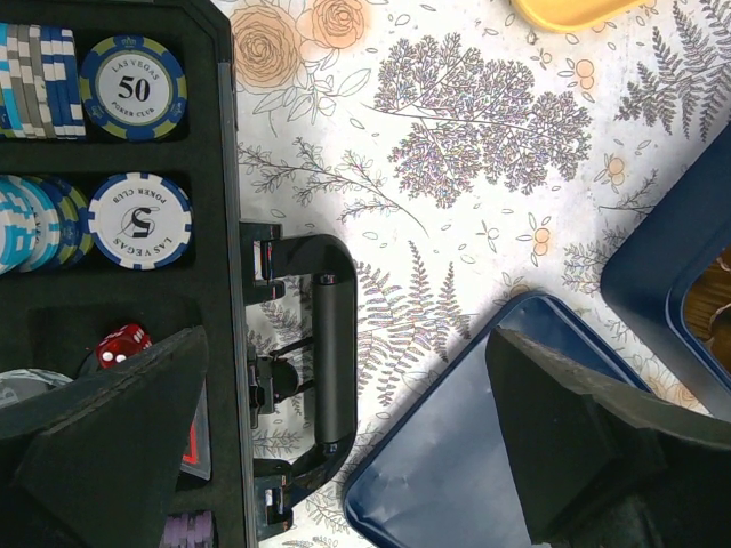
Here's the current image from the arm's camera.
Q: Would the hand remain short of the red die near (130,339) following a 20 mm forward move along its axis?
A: Yes
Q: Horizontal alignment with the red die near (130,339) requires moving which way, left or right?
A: Left for the red die near (130,339).
